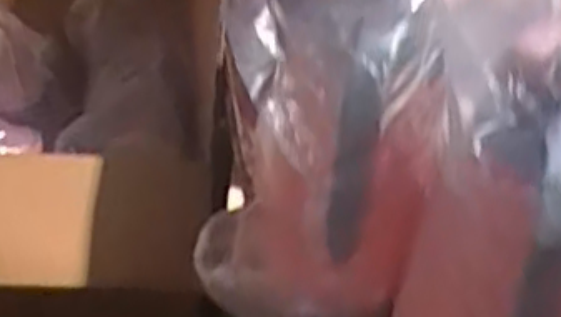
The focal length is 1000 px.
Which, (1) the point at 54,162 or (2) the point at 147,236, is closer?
(1) the point at 54,162

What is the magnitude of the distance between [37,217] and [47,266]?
0.293ft

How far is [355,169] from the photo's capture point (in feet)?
1.938

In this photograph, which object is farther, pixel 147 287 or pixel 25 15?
pixel 25 15

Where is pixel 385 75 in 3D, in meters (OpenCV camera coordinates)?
(0.061, -0.048, 0.584)

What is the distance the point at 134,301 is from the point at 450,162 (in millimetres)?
731

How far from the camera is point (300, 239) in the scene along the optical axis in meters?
0.648

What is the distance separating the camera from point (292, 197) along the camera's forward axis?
63.4 centimetres

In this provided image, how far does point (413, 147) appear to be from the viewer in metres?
0.613

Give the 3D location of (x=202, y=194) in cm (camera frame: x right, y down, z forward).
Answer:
(-9.0, 4.1, 115.7)

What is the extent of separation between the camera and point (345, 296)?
0.663 meters

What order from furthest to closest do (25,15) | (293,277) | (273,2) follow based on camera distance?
1. (25,15)
2. (293,277)
3. (273,2)

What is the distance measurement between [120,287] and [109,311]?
0.155 ft

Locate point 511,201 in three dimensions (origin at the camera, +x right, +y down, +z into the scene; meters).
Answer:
(0.115, 0.021, 0.500)

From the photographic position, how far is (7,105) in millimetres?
1296

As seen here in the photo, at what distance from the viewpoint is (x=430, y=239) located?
59.9 centimetres

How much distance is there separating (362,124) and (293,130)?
4.1 cm

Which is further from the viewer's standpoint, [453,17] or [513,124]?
[453,17]

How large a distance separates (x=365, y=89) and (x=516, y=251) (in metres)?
0.137

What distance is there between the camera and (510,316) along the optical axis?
52.8cm

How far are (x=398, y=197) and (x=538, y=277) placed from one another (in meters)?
0.139

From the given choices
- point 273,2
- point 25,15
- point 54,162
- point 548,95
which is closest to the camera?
point 548,95

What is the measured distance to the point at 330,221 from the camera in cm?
61.2
